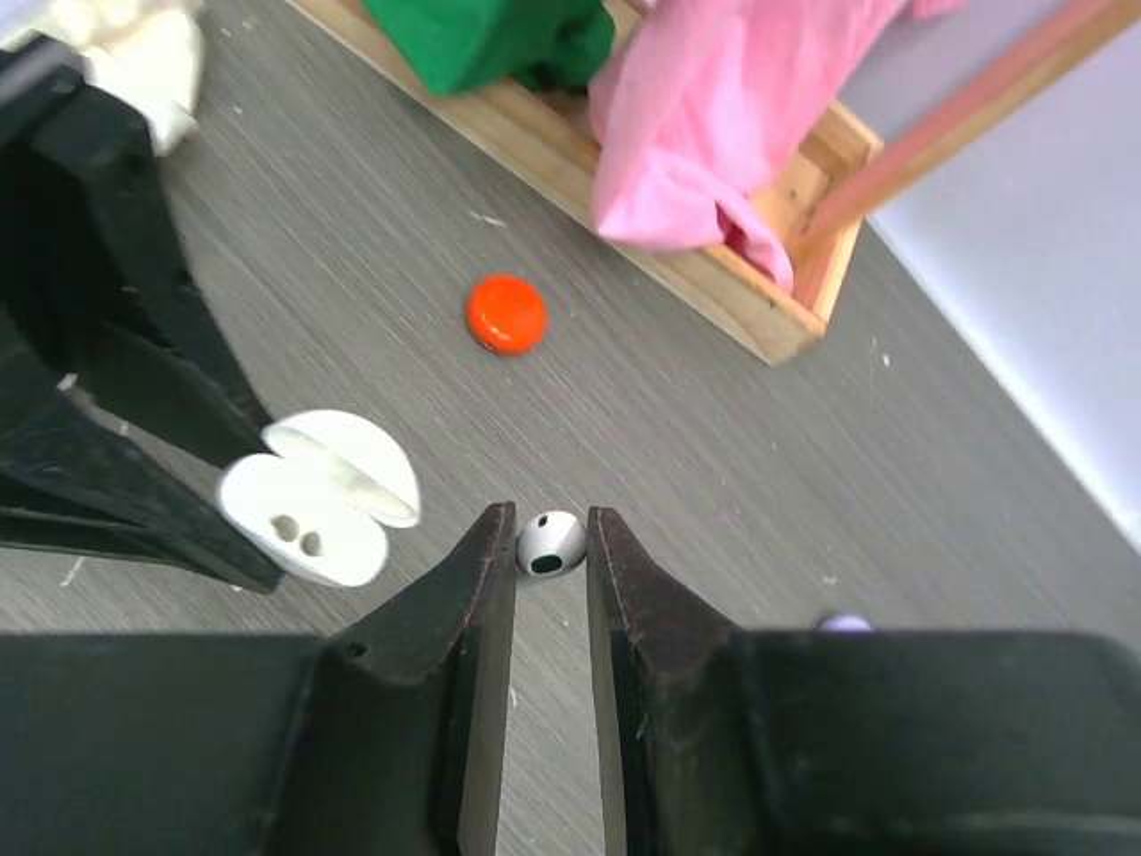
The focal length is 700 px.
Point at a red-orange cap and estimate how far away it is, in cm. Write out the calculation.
Location: (505, 304)
Edges: (467, 314), (546, 314)
Size in pixels = 546 − 467 = 79 px
True size ≈ 4.8 cm
Depth = focal length × true size ÷ size in pixels = 700 × 4.8 ÷ 79 = 42.5 cm
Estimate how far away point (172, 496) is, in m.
0.17
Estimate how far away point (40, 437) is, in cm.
13.6
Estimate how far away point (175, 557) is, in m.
0.19
